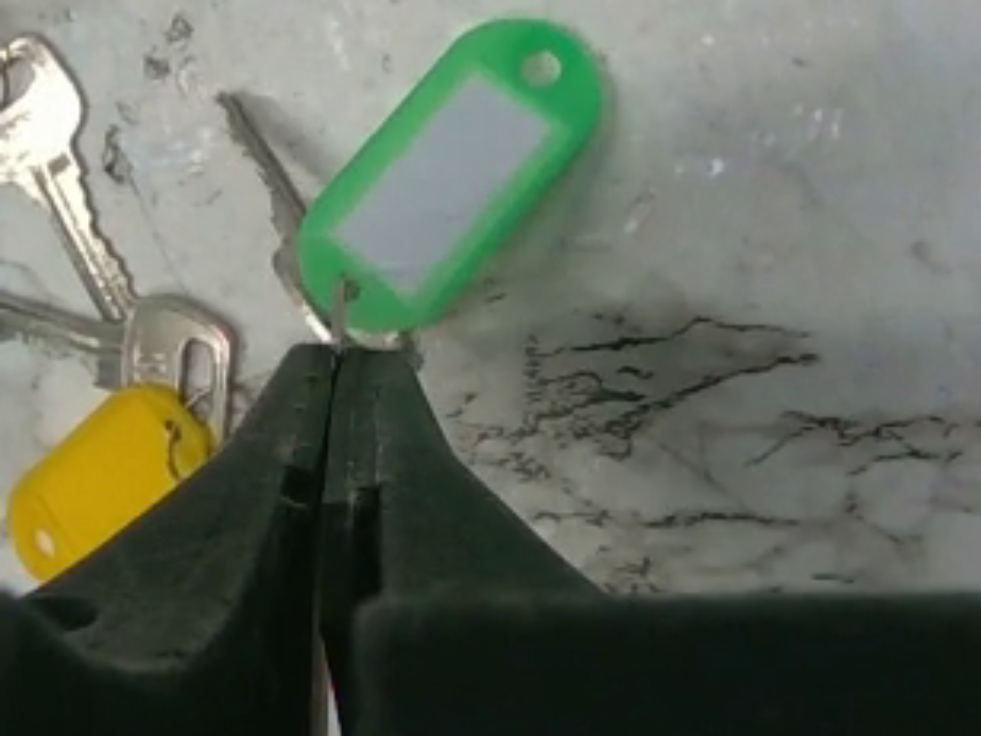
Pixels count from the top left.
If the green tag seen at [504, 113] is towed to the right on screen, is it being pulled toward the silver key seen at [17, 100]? No.
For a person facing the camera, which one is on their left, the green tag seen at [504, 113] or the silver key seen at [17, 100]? The green tag.
